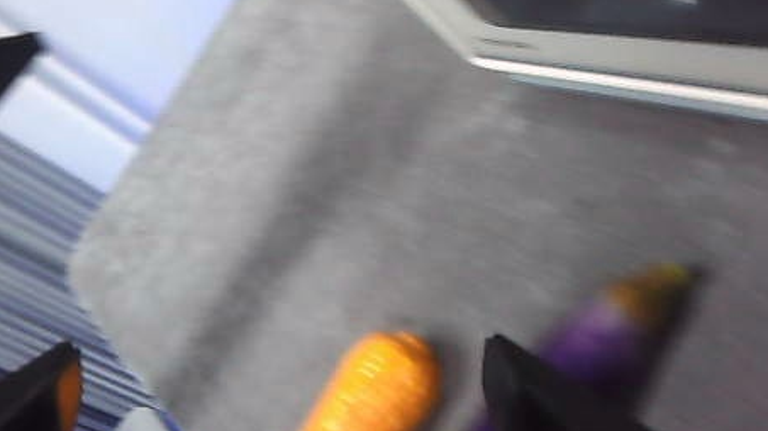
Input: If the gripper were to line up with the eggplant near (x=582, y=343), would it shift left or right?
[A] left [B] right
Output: B
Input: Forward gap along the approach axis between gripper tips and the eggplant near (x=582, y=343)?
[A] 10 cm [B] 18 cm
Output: B
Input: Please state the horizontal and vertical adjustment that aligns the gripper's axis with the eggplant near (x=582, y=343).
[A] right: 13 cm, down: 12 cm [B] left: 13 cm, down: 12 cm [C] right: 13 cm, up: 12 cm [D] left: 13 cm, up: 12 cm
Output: A
